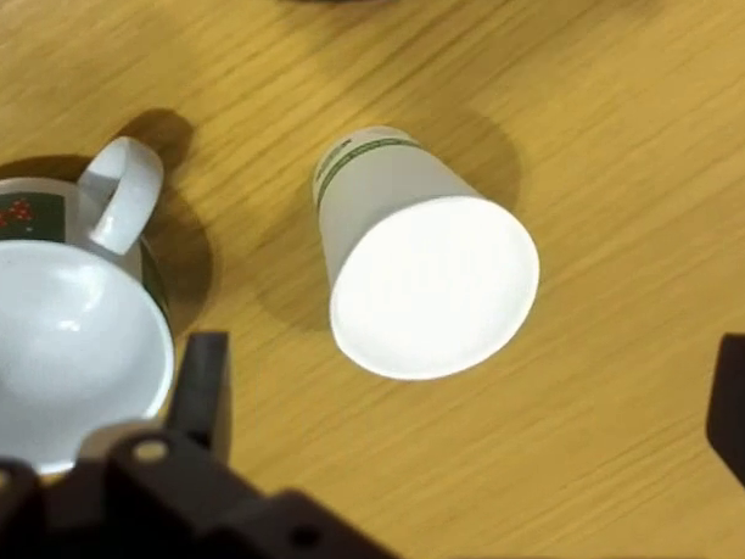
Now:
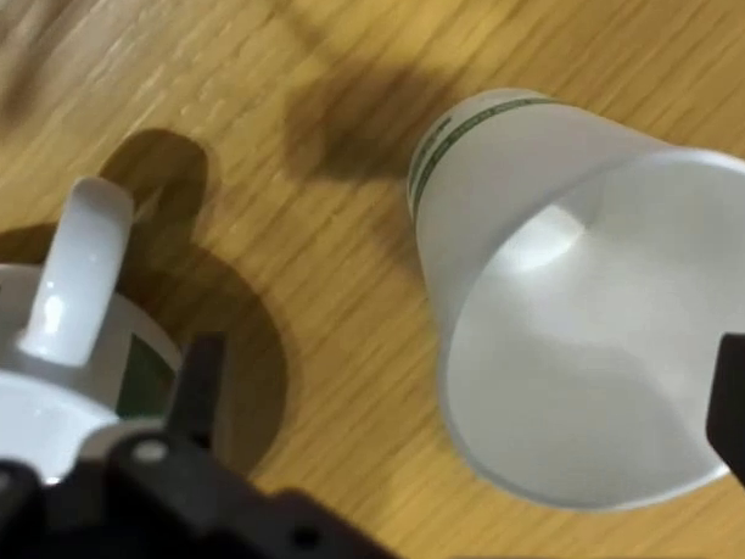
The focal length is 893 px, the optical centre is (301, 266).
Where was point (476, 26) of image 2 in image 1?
[377, 85]
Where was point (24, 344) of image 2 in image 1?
[93, 236]
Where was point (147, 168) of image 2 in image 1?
[154, 133]
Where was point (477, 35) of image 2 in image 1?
[377, 91]
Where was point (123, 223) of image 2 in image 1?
[159, 174]
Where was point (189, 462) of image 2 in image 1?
on the gripper
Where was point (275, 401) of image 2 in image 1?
[198, 297]
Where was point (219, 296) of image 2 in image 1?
[179, 222]
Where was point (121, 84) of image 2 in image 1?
[150, 76]
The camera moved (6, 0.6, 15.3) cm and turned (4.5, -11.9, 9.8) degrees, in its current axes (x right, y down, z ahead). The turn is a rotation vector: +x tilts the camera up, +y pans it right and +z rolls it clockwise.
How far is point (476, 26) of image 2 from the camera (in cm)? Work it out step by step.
In image 1: (377, 85)
Lens distortion: small
Corrected for the turn = (377, 85) rotated by (-4.5, 11.9, -9.8) degrees = (539, 125)
Disparity in y = 125 - 26 = 99 px
Pixels from centre = 125 - 266 = -141 px
Depth = (focal length * move down - pixels from centre * move ahead) / disparity = (893 * 0.6 - (-141) * 15.3) / 99 = (535.8 - (-2157.3)) / 99 = 2693.1 / 99 = 27.2 cm
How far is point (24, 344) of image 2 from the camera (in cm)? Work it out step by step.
In image 1: (93, 236)
Lens distortion: small
Corrected for the turn = (93, 236) rotated by (-4.5, 11.9, -9.8) degrees = (285, 325)
Disparity in x = 285 - 24 = 261 px
Pixels from centre = 285 - 301 = -16 px
Depth = (focal length * move right - pixels from centre * move ahead) / disparity = (893 * 6 - (-16) * 15.3) / 261 = (5358 - (-244.8)) / 261 = 5602.8 / 261 = 21.5 cm
